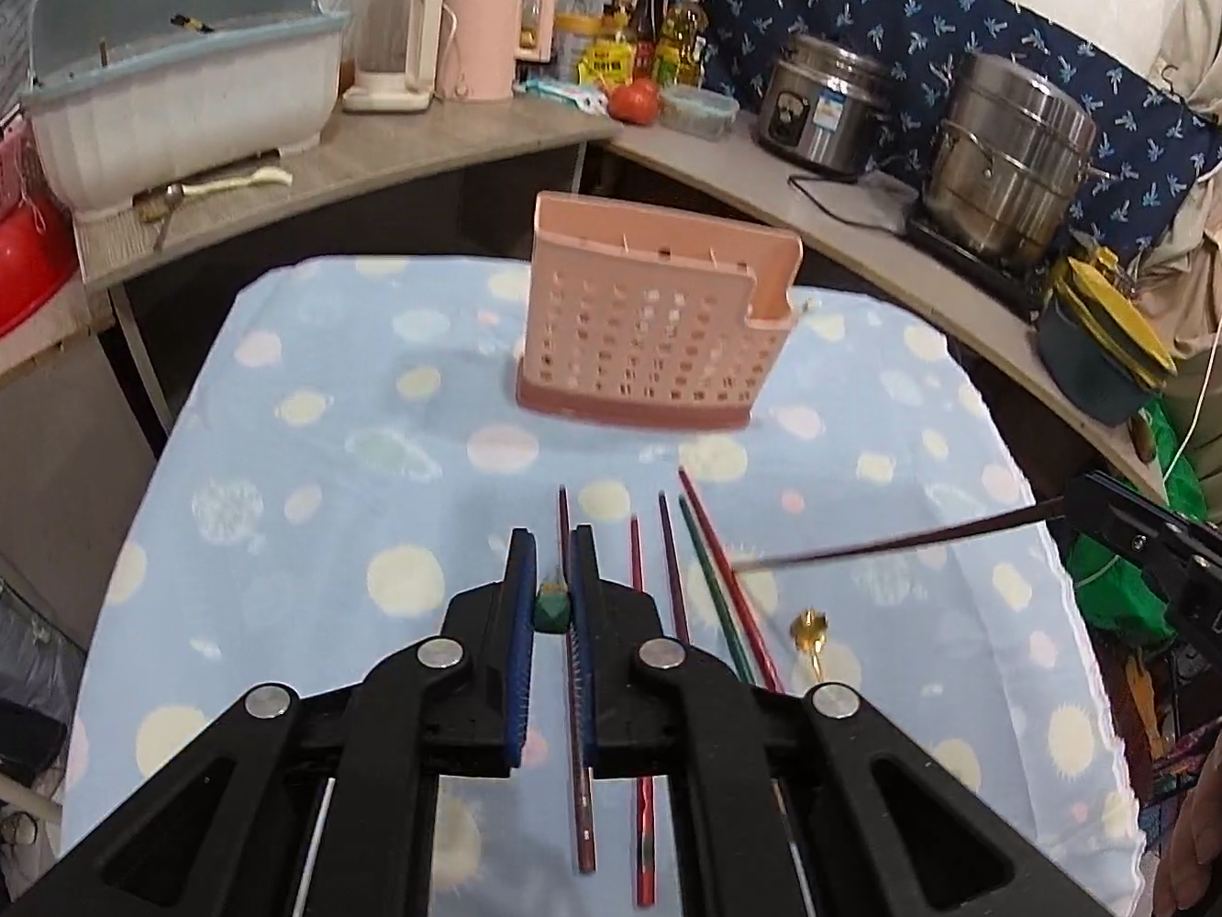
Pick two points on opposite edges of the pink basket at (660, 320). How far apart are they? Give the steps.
Actual span ≈ 15.8 cm
Edge pixels: (646, 426), (673, 211)
Apparent span = √((673 - 646)² + (426 - 211)²) = 217 px
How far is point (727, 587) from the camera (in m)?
0.329
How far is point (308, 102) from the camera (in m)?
0.574
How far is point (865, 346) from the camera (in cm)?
52.4
